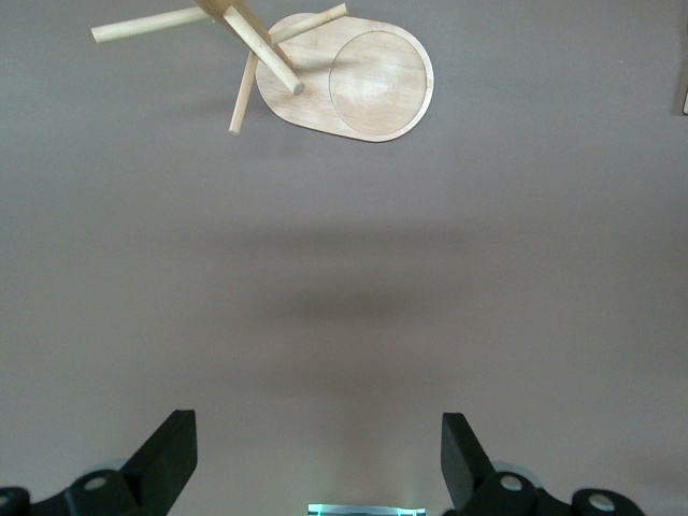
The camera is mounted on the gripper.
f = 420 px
planar gripper move to the rack at (361, 80) (inches) ... 1.1 to the right; 10.0 up
the rack at (361, 80) approach-axis distance ahead of gripper (inches) ... 14.4
